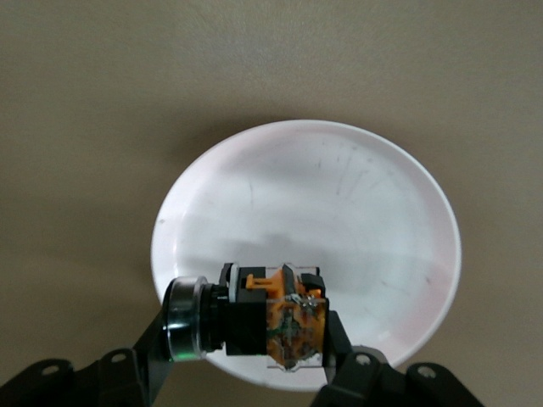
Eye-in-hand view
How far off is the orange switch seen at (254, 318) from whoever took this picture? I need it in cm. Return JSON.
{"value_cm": 12.7}
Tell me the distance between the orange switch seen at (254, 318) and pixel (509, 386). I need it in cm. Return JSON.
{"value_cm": 24.0}
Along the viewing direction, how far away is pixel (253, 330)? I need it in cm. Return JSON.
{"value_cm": 12.8}
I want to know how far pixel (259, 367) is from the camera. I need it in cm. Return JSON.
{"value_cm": 23.5}
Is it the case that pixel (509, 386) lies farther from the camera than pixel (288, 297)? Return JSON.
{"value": true}
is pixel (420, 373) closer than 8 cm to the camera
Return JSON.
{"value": false}
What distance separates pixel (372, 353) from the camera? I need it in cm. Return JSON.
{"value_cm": 11.8}
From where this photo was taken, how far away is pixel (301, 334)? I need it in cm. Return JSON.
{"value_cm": 13.0}
